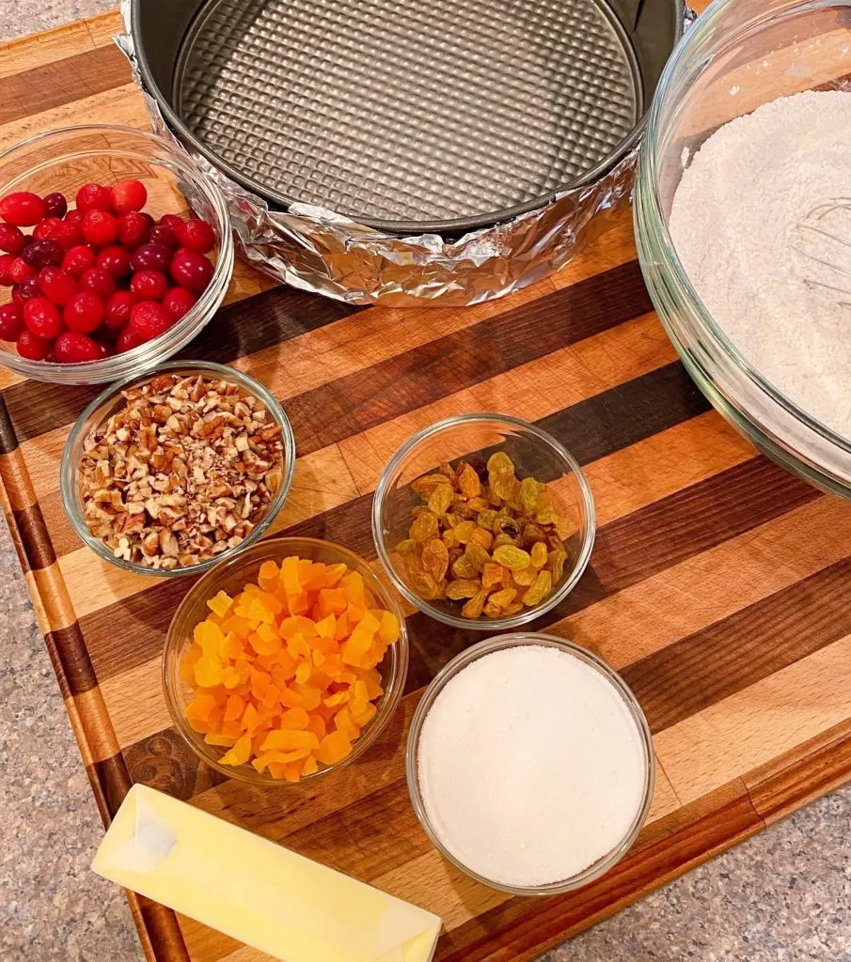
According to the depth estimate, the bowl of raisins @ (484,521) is 48.6 cm from the camera.
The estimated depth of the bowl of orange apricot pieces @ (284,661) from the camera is 46.1 cm.
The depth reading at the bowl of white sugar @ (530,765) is 46.4 cm.
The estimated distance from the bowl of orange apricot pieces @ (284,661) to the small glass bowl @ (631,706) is 12.7 cm.
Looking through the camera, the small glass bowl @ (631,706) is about 47.5 cm away.
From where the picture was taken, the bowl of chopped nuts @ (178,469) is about 49.0 cm away.
